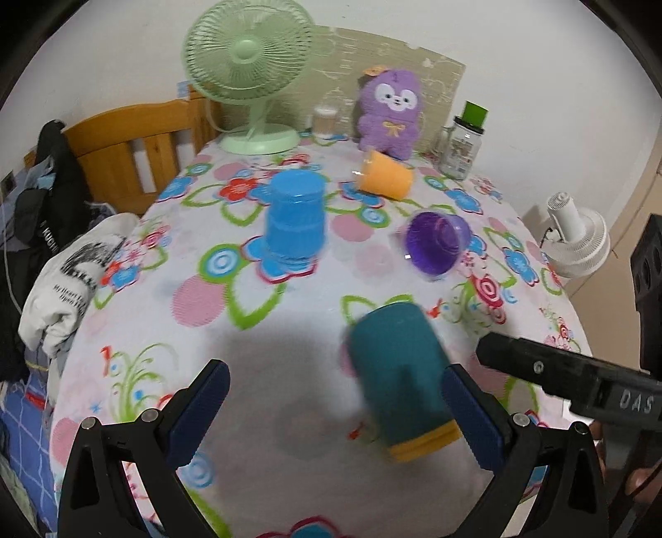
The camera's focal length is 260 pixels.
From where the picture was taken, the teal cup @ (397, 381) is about 154 millimetres away.
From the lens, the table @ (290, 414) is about 171 millimetres away.
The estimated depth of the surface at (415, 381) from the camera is 149 millimetres.
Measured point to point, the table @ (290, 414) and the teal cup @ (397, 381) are 83 millimetres apart.
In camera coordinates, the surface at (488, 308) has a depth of 264 millimetres.
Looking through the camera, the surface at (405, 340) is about 167 millimetres away.
